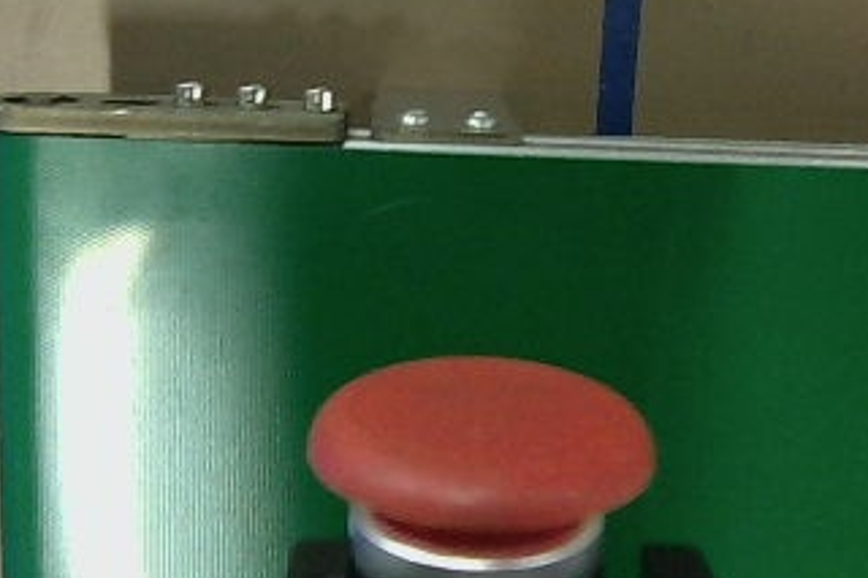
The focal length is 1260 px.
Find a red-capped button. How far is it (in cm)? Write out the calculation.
Location: (492, 451)
Edges: (310, 451), (652, 451)
Size in pixels = 652 - 310 = 342 px
True size ~ 3.8 cm
Depth = focal length * true size / size in pixels = 1260 * 3.8 / 342 = 14.0 cm
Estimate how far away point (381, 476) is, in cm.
13.5
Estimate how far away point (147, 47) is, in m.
0.341
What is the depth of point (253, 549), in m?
0.295
